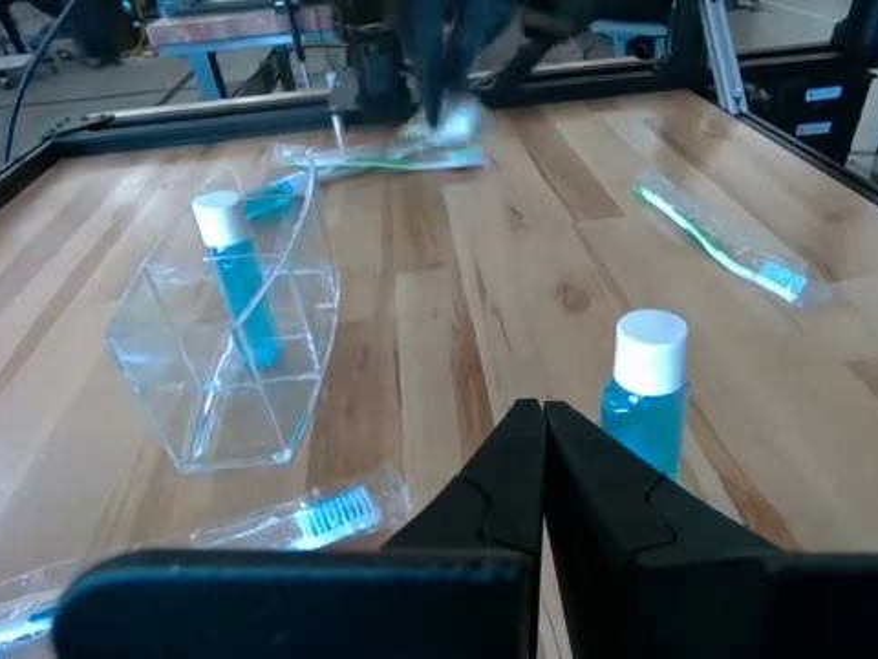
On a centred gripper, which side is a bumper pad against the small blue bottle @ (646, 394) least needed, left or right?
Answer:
left
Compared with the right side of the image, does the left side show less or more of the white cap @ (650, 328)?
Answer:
less
